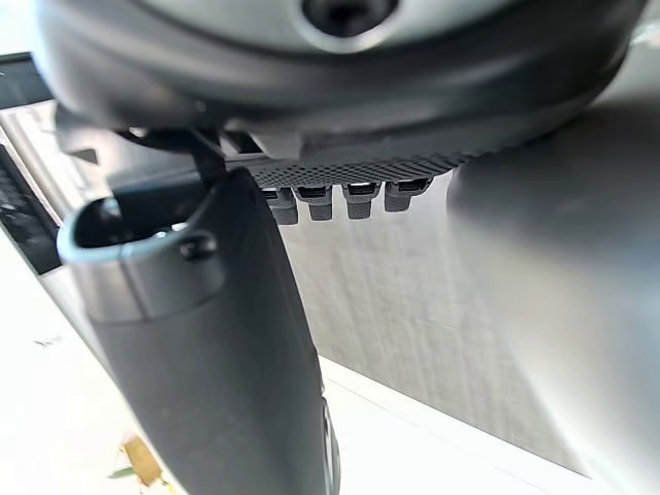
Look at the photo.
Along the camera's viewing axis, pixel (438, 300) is 33.7 inches out.
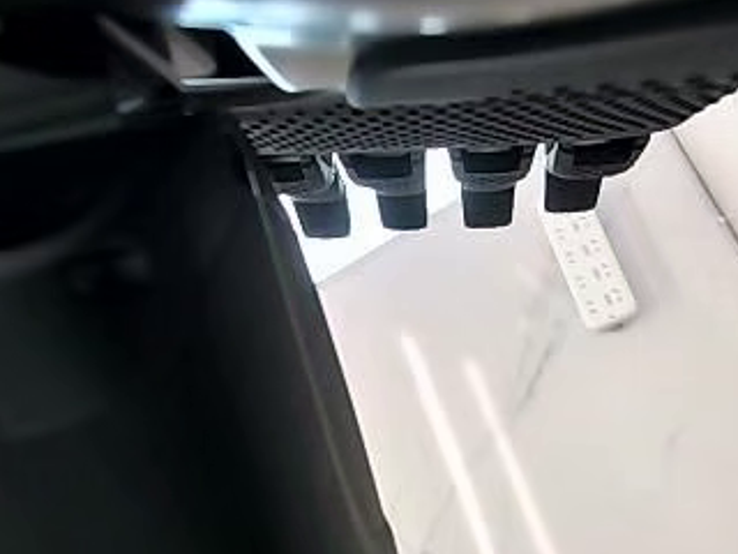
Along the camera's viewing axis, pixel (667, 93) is 2.6 inches out.
